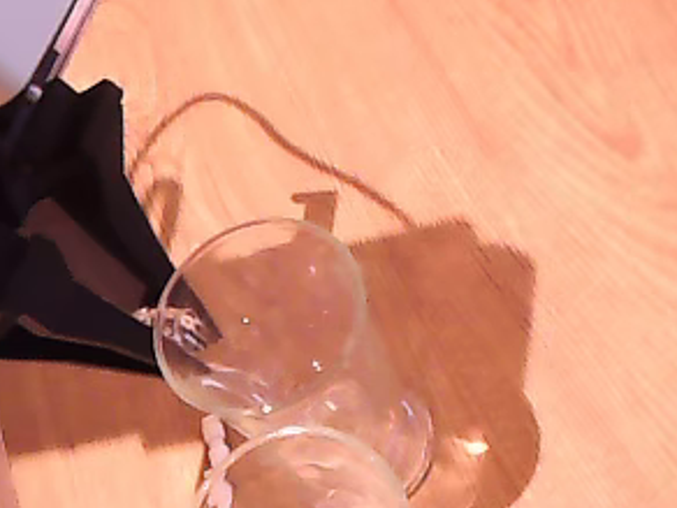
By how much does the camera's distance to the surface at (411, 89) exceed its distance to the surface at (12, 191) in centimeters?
18.8 centimetres
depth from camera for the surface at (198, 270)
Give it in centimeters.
30.8 centimetres
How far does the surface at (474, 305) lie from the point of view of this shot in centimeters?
40.3 centimetres
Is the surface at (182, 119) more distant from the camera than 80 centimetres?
no
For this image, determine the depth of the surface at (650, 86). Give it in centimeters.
42.8 centimetres
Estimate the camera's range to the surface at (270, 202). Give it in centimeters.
45.4 centimetres
